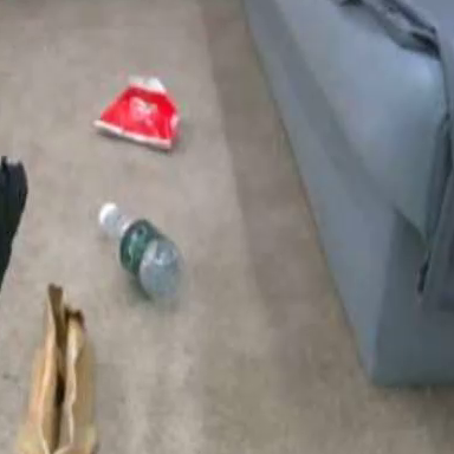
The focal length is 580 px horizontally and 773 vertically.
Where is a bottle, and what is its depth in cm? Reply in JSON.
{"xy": [149, 257], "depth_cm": 73.2}
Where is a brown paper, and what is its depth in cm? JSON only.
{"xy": [58, 440], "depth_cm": 55.3}
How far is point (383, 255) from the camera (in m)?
0.598
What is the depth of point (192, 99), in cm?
123.7
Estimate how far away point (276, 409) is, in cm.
63.4
